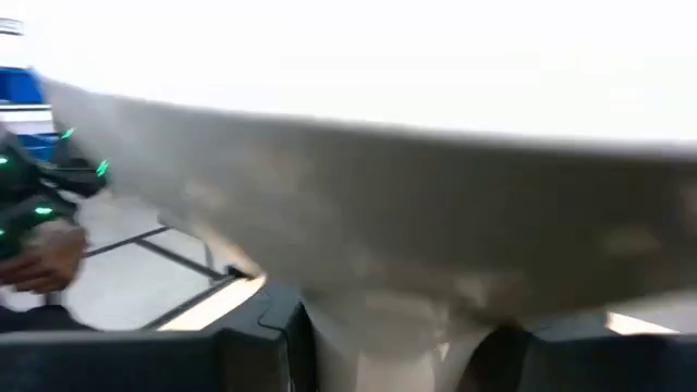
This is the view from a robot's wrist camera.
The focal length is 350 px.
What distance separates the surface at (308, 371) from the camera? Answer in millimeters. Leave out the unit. 73
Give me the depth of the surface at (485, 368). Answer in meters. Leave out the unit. 0.073
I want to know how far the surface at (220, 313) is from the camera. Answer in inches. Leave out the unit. 19.0
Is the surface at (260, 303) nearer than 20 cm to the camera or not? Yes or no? yes
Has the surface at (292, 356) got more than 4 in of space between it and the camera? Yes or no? no
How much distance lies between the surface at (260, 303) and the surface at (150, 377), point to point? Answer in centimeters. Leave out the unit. 3.2
